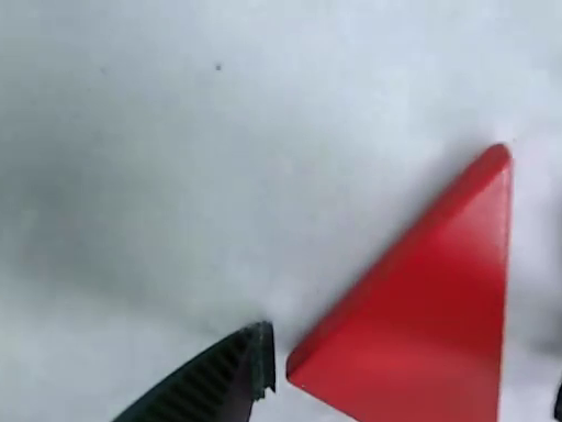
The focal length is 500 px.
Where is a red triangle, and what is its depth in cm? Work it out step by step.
Location: (431, 331)
Opposite edges: (333, 307), (504, 319)
Span in pixels = sqrt((504 - 333)**2 + (319 - 307)**2) = 171 px
Physical span ~ 3.9 cm
Distance from the camera = focal length * physical span / span in pixels = 500 * 3.9 / 171 = 11.4 cm
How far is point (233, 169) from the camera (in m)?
0.110
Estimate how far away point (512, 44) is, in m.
0.093
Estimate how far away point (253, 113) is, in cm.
10.3
